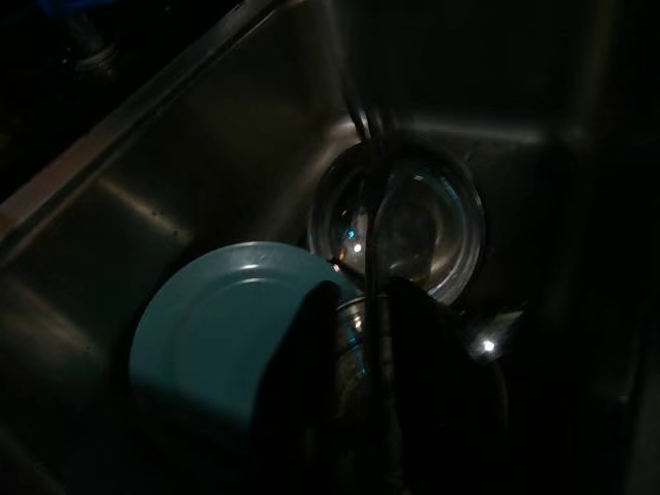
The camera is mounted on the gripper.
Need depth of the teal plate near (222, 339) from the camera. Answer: 375 millimetres
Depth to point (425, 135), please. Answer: 519 millimetres
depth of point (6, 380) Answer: 245 millimetres
